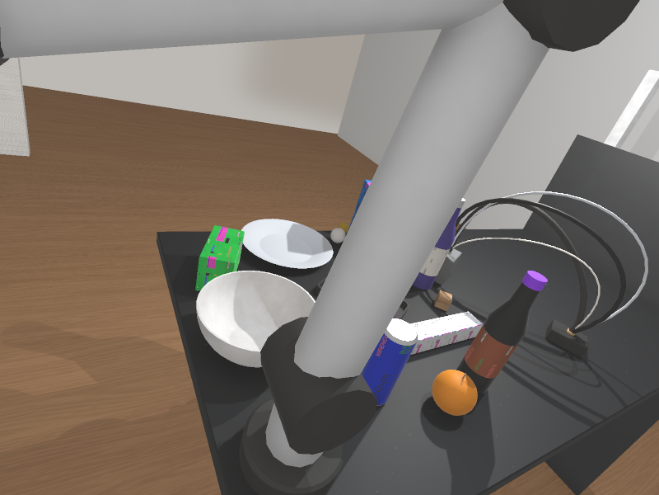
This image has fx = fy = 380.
Find the real distance, not the image one, between the box seen at (219, 255) and the bottle seen at (501, 333).
Answer:
Somewhere around 19.3 inches.
What's the z-distance of the box seen at (219, 255) from the camera?
Answer:
It's about 26.5 inches away.
Find the depth of the bottle seen at (501, 333).
Answer:
Looks like 23.4 inches.
The block seen at (443, 300) — depth?
Answer:
33.3 inches or so.
The plate seen at (287, 243) is how far from the camera?
Answer:
It's 36.2 inches away.
What's the distance to the spot at (87, 245) from the camera position?
Answer:
Estimated at 76.3 inches.
